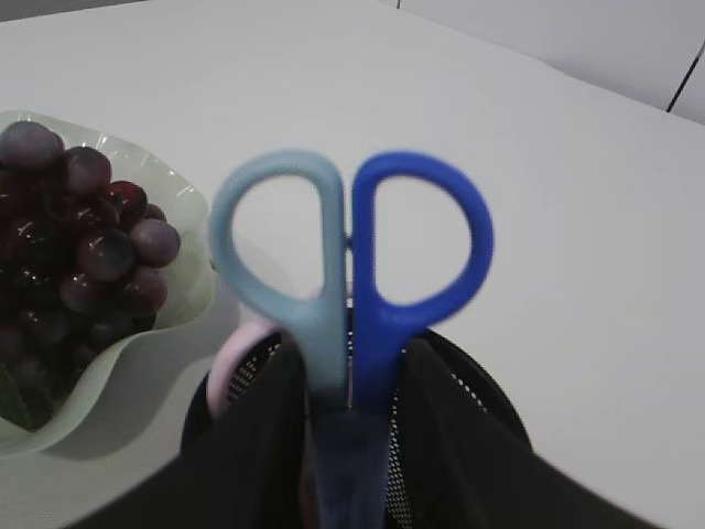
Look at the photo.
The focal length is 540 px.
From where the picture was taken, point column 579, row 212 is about 43.0 centimetres away.
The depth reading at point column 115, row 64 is 50.5 centimetres.
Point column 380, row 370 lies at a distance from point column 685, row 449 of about 23.3 centimetres.
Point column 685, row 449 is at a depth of 26.6 centimetres.
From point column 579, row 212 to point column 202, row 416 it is 37.4 centimetres.
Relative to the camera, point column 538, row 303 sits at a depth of 33.5 centimetres.
